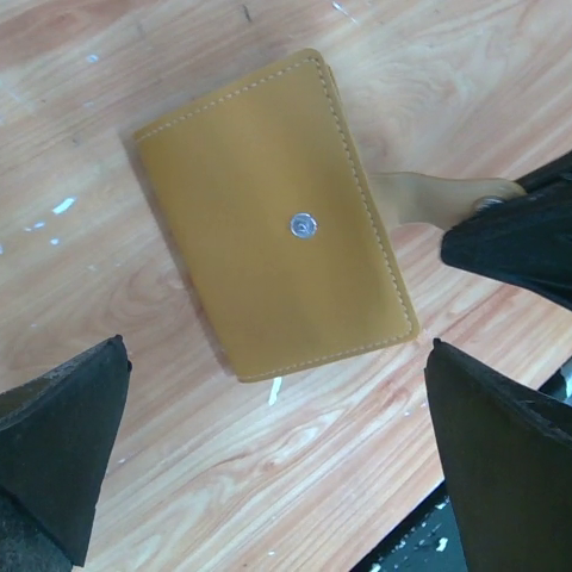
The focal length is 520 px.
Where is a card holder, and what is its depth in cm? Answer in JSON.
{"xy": [274, 215], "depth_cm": 17.9}
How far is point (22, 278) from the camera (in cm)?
18.2
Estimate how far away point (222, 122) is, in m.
0.17
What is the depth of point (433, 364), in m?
0.14
